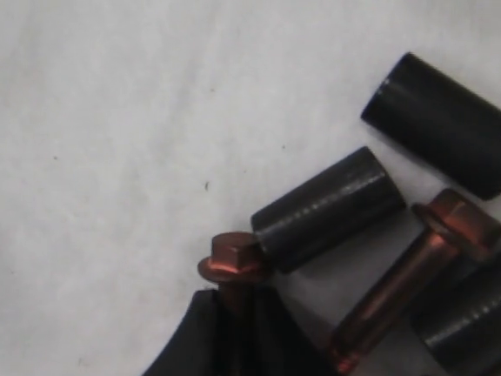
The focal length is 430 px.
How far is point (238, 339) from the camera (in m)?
0.106
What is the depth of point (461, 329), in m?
0.093
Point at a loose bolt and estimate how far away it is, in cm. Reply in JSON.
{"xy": [410, 278], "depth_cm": 9.8}
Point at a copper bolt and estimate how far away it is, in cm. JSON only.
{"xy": [229, 258], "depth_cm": 10.3}
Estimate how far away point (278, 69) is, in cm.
11.1
